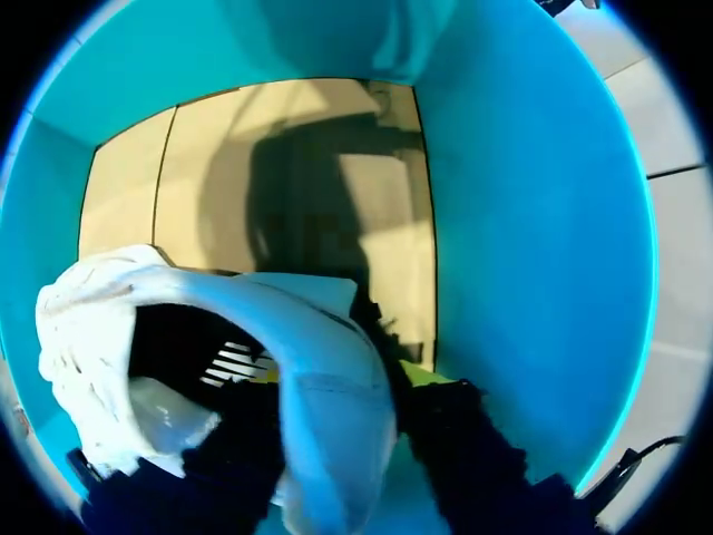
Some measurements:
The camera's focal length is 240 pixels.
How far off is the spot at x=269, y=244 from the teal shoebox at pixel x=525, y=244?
approx. 0.138 meters

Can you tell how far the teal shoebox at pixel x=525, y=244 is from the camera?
approx. 0.074 meters

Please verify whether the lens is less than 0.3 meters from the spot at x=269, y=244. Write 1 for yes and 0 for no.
1

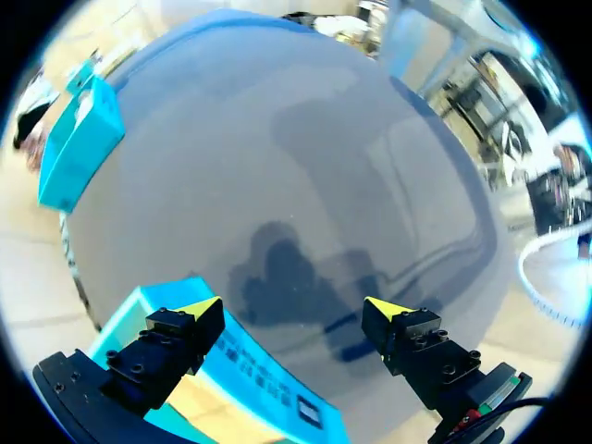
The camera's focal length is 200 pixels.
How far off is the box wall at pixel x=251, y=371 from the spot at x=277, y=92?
approx. 0.469 meters

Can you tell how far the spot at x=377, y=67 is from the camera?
approx. 0.360 meters

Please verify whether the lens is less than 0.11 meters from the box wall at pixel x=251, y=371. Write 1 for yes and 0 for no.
0

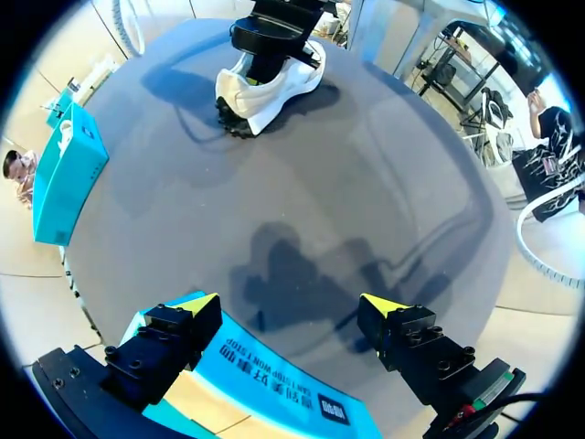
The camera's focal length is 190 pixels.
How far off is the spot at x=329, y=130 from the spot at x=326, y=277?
approx. 0.244 meters

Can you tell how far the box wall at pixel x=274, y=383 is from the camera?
approx. 0.172 meters

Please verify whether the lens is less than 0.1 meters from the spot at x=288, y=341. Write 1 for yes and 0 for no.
0

